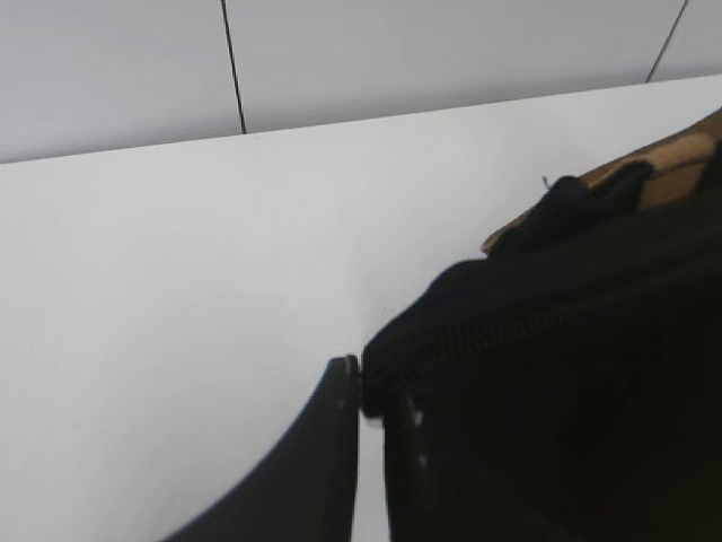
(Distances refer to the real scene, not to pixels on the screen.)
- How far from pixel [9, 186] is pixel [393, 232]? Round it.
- 27 centimetres.
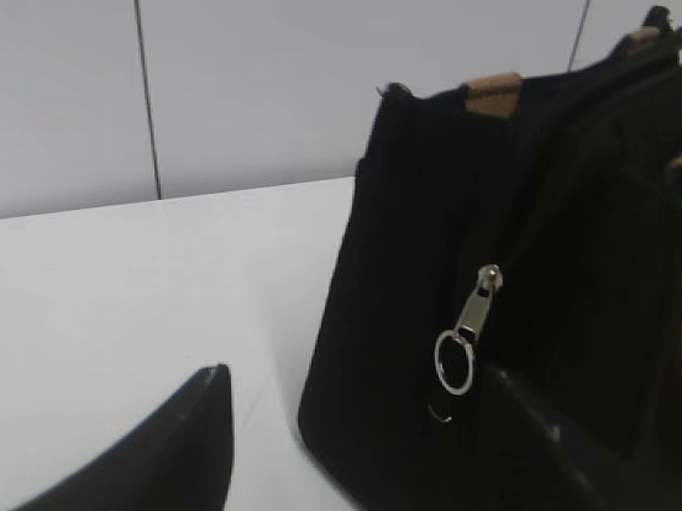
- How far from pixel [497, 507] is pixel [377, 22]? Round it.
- 45 centimetres.
